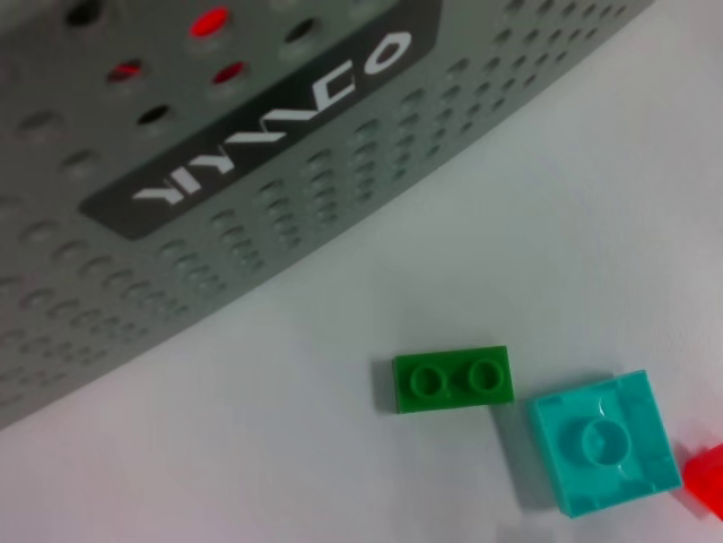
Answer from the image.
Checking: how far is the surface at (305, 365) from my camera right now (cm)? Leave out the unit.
19.6

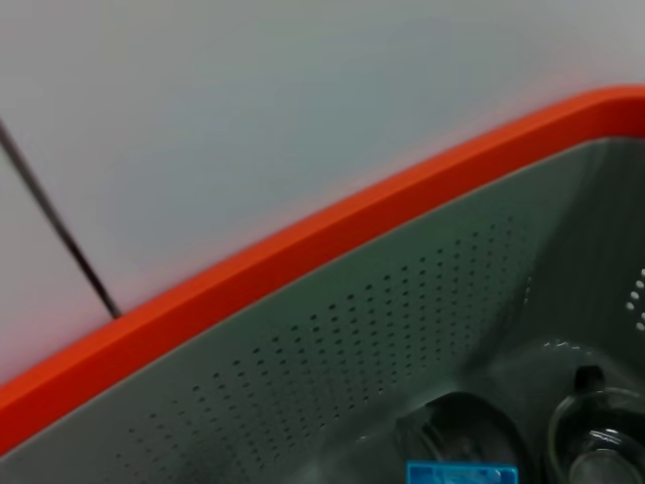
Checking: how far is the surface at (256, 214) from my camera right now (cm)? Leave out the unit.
23.8

